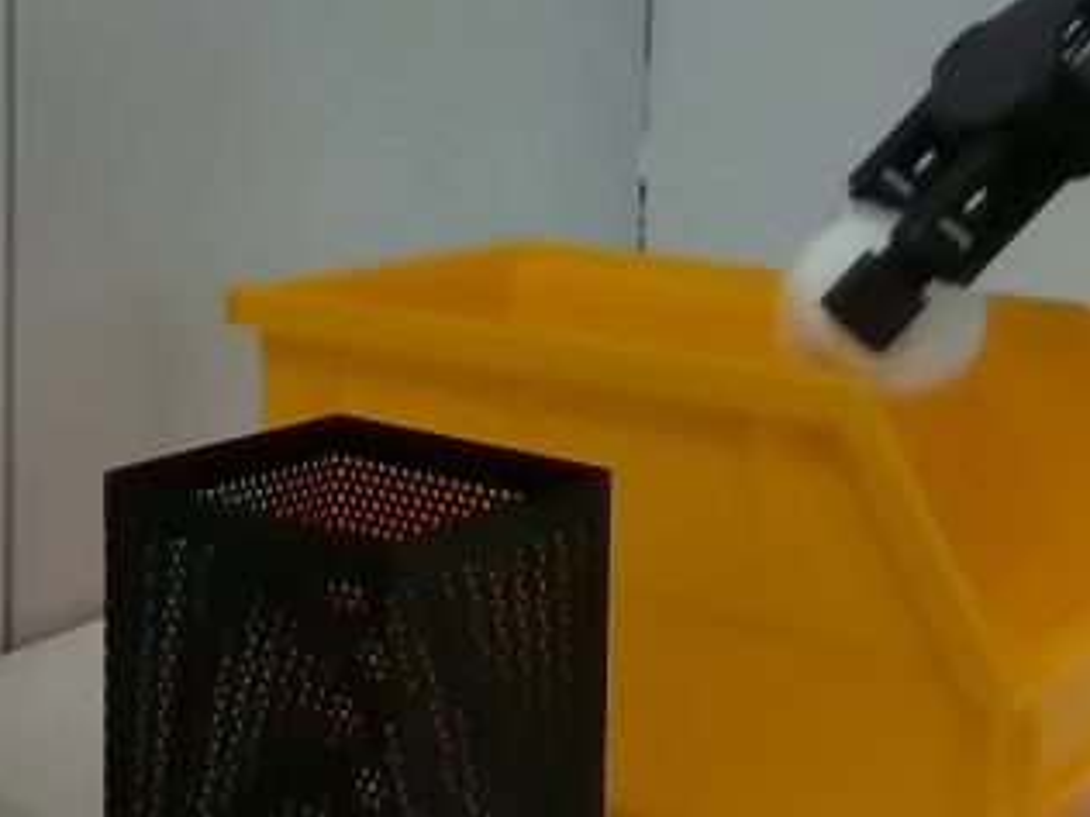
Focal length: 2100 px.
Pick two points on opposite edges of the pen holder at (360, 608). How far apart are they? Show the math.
True span ≈ 9.7 cm
Edges: (108, 701), (605, 701)
Apparent span = 605 - 108 = 497 px
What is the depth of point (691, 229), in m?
0.949
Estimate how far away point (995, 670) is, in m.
0.434
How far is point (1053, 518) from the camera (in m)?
0.555
